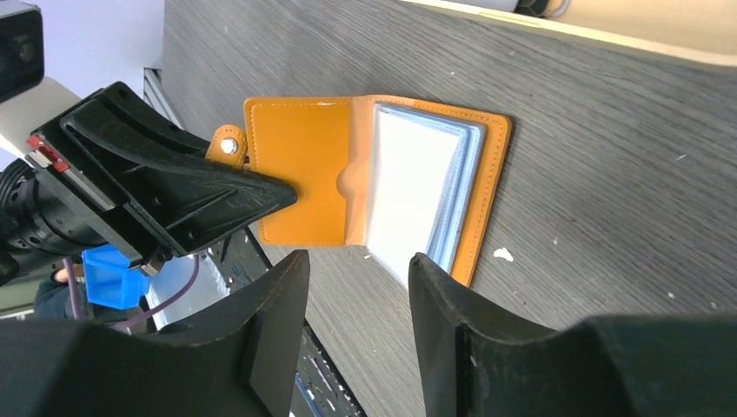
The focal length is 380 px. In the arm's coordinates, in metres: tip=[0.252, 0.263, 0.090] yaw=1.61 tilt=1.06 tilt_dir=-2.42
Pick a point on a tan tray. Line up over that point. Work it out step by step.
Tan tray: at (676, 30)
Where the gripper would land: (460, 235)
Gap right in the picture ≈ 0.081 m
Gap up in the picture ≈ 0.081 m
Picture right, in the arm's axes = (cos(yaw), sin(yaw)) = (cos(1.61), sin(1.61)) = (-0.039, 0.999)
Picture up, in the arm's axes = (-sin(yaw), cos(yaw)) = (-0.999, -0.039)
Move = gap right × picture right + gap up × picture up = 0.081 × (-0.039, 0.999) + 0.081 × (-0.999, -0.039) = (-0.084, 0.078) m
New position = tip + move = (0.252, 0.263) + (-0.084, 0.078) = (0.168, 0.341) m
Length of the move = √((-0.084)² + 0.078²) = 0.115 m
Lined up already (within 0.02 m)? 0.115 ≥ 0.02, so no
